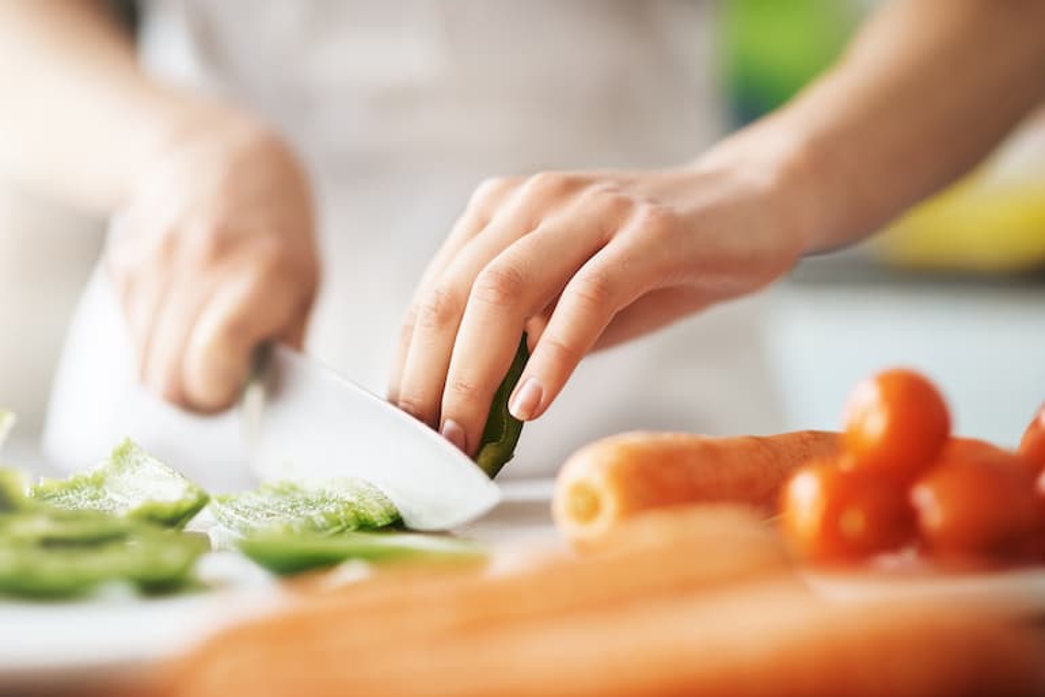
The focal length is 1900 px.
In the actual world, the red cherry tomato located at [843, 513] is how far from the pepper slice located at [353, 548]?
0.125 meters

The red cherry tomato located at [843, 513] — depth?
0.480 meters

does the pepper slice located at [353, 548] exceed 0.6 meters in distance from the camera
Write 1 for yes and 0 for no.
0

